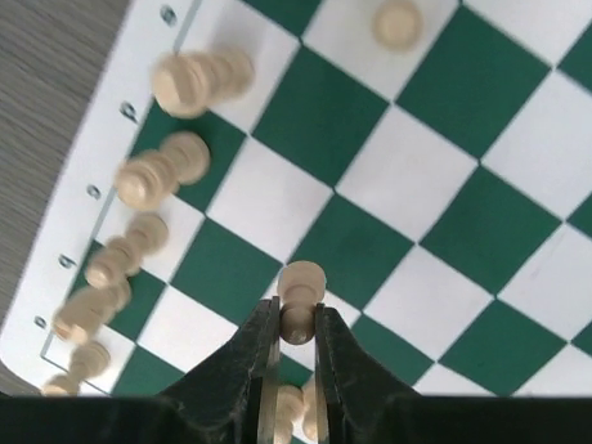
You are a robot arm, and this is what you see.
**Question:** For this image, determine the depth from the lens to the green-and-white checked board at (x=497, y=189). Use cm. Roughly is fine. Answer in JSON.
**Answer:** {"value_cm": 18}

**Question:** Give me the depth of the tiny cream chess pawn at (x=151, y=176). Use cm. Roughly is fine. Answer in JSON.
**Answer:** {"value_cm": 15}

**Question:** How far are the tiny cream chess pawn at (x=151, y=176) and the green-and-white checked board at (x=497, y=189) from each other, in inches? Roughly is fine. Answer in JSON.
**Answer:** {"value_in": 5}

